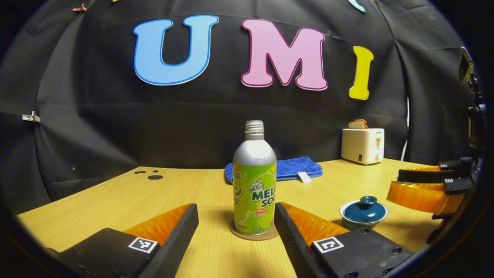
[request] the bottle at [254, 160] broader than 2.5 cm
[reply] yes
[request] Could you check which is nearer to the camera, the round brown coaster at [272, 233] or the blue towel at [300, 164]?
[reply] The round brown coaster.
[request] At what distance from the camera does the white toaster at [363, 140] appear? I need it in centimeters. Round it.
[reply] Maybe 56 cm.
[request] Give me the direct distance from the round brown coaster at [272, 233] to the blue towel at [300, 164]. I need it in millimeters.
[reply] About 412 mm.
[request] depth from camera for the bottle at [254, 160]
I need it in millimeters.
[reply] 202 mm.
